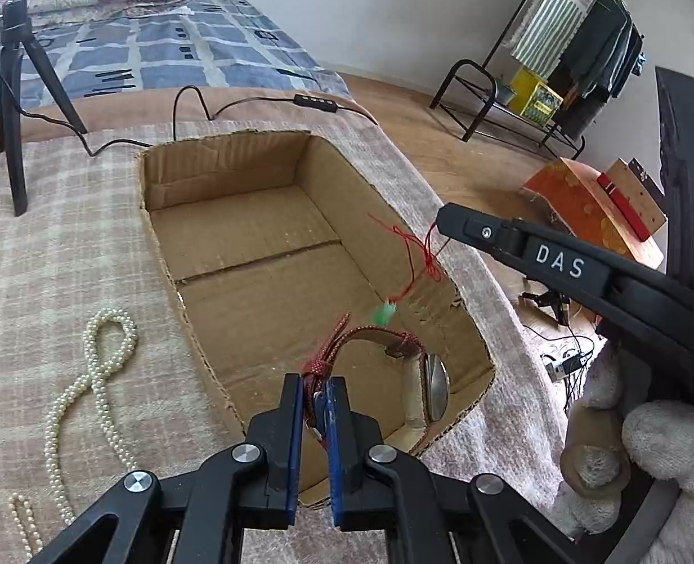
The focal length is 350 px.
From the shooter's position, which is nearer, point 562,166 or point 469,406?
point 469,406

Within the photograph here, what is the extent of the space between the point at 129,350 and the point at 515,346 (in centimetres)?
34.5

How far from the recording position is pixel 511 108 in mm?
1716

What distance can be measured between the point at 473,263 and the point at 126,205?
352mm

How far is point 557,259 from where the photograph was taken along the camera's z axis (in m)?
0.088

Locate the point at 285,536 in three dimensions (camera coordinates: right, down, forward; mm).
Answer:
(-33, 151, 163)

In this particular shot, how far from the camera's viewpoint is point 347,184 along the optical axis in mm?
296

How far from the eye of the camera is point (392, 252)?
0.914 feet

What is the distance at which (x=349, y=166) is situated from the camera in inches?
11.42

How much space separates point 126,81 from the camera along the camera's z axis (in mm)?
397

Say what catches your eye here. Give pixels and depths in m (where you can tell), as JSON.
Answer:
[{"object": "wristwatch", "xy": [426, 386], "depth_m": 0.137}, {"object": "pearl necklace", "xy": [96, 369]}, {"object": "thin red cord", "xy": [415, 258]}, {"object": "plaid-covered bed", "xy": [0, 280]}, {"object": "cardboard box", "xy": [255, 258], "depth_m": 0.265}, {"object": "little green pendant", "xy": [387, 314], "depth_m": 0.272}]

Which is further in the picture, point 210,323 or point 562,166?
point 562,166

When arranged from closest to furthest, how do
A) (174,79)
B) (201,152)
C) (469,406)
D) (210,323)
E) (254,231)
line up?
(469,406), (210,323), (201,152), (254,231), (174,79)

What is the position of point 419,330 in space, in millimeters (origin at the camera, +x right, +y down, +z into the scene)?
(58, 38, 270)

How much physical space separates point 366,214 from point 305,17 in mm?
1532

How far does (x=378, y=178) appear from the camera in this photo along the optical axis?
409 mm

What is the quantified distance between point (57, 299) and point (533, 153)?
9.085 feet

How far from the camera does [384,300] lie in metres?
0.291
